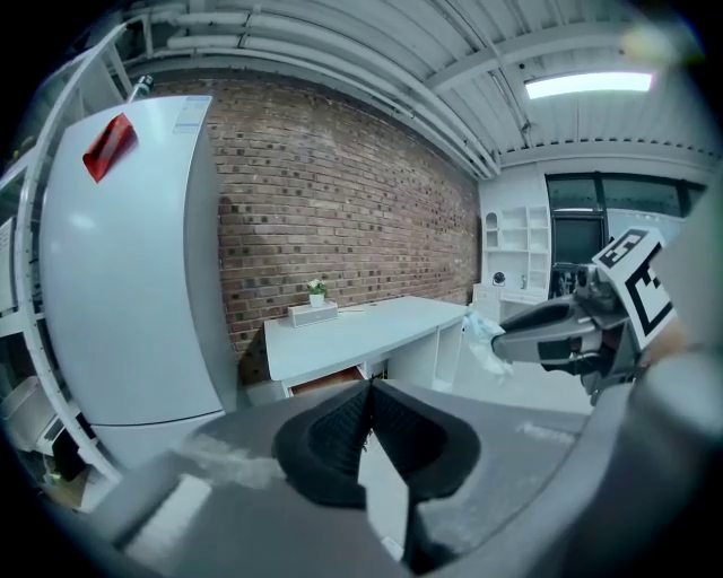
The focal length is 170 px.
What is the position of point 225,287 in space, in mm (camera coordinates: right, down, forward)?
(-746, -28, 754)

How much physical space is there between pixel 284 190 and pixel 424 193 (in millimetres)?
1341

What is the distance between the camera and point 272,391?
0.920m

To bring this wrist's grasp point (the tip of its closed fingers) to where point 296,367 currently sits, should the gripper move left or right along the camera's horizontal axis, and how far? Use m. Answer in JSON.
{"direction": "left", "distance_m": 0.217}

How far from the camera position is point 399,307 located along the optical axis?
115.0cm

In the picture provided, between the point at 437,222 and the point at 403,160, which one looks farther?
the point at 437,222

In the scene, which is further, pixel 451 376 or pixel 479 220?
pixel 479 220

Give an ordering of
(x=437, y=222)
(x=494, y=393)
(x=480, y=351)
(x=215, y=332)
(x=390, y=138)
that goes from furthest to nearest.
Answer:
(x=437, y=222) > (x=390, y=138) > (x=494, y=393) > (x=215, y=332) > (x=480, y=351)

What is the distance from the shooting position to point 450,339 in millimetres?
1138

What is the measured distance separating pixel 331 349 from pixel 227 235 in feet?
2.633

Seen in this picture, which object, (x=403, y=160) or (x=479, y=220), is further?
(x=479, y=220)

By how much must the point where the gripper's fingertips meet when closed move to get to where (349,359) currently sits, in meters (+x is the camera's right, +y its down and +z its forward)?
(-0.061, 0.169, 0.430)

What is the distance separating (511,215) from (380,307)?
8.249 ft

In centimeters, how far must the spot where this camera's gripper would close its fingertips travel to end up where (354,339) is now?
58.6

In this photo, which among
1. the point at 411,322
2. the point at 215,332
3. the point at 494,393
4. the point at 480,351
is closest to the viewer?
the point at 480,351

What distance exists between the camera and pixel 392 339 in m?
0.679

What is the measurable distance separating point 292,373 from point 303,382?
101 mm

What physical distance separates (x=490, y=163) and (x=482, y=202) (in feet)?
2.560

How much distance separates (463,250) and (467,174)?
1.281m

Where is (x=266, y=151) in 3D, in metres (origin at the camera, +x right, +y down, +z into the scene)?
(-0.590, -0.836, 0.749)

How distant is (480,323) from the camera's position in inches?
6.36

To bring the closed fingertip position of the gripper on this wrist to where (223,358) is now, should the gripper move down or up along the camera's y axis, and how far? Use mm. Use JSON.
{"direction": "down", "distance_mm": 198}

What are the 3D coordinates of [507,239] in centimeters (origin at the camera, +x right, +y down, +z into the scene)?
(210.0, -78.3, 202.7)

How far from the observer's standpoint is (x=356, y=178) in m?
1.112

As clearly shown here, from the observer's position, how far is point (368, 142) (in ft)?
3.675

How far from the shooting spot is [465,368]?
4.808ft

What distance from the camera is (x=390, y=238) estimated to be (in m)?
1.357
